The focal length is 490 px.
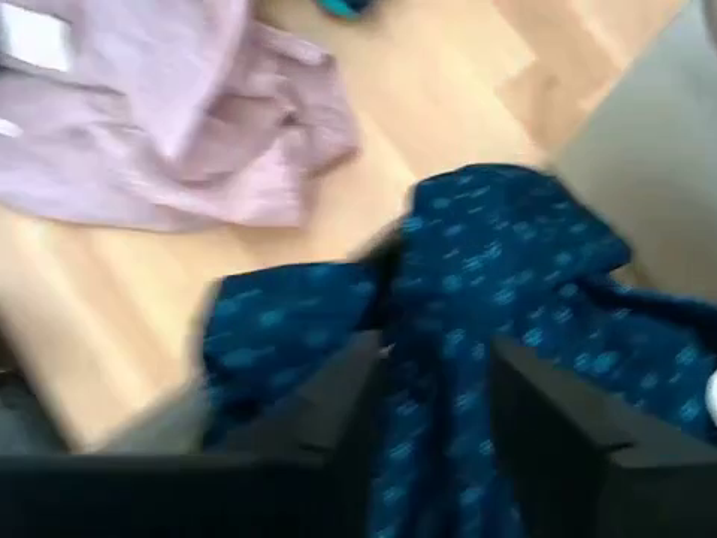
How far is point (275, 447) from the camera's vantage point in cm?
5.8

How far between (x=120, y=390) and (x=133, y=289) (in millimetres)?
79

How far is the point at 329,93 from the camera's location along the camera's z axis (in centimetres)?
39.8

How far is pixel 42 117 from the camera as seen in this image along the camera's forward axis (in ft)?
1.322

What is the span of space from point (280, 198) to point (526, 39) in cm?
23.9

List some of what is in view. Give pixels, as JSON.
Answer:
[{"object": "navy dotted garment", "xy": [430, 323]}]

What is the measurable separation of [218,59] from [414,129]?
153 mm

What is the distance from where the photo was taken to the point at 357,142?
1.288 feet

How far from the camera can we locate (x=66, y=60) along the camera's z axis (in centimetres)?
38.3

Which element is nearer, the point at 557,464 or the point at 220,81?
the point at 557,464

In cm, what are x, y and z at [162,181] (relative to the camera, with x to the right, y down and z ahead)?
(-13.9, -6.2, 35.4)

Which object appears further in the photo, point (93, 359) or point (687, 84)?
point (93, 359)

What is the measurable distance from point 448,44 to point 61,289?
37.1cm

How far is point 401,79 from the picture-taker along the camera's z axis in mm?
395

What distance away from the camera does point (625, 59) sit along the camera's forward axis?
1.236 feet

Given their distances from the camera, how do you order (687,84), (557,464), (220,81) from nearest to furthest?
(557,464) < (687,84) < (220,81)

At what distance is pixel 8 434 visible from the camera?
1.277 ft

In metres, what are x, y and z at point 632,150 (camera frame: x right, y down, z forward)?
(0.168, -0.073, 0.285)
